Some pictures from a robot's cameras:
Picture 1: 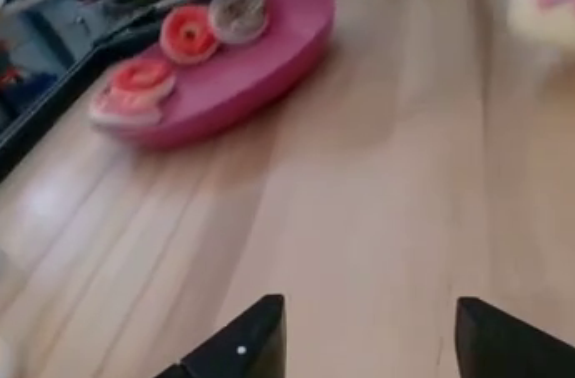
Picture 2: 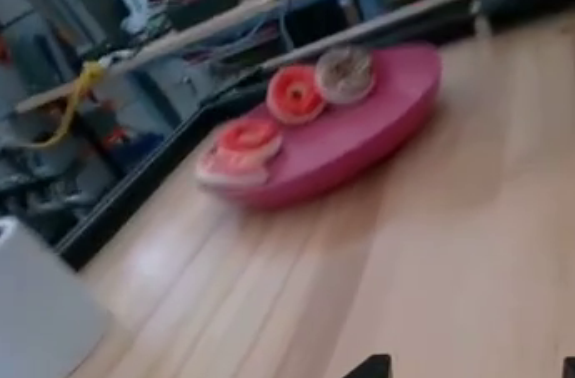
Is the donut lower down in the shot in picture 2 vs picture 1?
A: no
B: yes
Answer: B
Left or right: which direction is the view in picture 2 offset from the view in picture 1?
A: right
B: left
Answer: B
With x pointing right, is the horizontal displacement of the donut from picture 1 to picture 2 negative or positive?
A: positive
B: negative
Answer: A
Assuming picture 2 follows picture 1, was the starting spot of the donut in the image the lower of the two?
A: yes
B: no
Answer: B
